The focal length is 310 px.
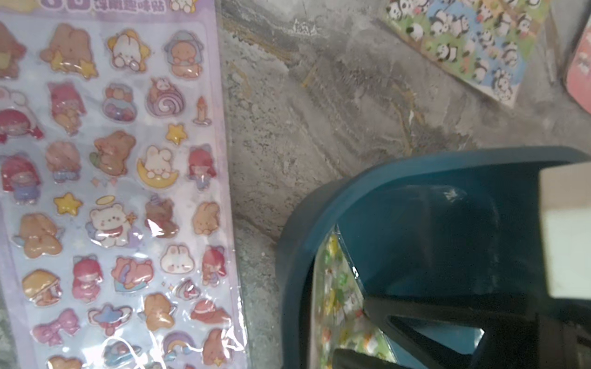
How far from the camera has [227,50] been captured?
0.149 metres

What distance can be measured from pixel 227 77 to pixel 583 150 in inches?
9.63

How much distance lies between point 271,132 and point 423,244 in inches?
4.18

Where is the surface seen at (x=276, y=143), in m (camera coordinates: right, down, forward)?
(-0.009, -0.018, 0.158)

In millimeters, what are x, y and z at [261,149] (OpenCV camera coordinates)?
(-16, -15, 156)

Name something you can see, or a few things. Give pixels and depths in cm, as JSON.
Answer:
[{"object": "purple sheet", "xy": [101, 215], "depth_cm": 14.1}]

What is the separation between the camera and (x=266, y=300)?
163mm

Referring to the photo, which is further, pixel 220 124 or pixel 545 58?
pixel 545 58

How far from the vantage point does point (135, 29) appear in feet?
0.457

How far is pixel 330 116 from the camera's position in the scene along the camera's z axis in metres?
0.164

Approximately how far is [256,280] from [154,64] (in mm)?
105

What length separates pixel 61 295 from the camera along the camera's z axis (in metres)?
0.138

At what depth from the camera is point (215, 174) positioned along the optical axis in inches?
5.90

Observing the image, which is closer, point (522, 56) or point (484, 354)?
point (484, 354)

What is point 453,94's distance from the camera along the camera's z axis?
0.183 m

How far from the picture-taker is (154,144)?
14.4 cm

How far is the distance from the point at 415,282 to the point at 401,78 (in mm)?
109

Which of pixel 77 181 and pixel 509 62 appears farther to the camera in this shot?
pixel 509 62
